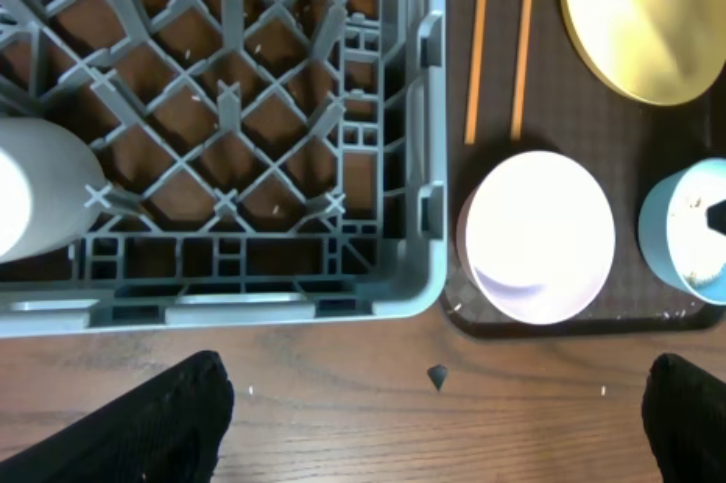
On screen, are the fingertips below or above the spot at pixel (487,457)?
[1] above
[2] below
1

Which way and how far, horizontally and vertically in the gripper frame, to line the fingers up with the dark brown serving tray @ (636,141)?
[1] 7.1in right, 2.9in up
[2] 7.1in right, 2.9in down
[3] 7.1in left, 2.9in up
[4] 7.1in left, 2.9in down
2

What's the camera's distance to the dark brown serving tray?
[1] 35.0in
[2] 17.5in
2

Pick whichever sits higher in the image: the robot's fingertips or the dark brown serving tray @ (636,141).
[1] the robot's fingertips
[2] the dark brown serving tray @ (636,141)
2

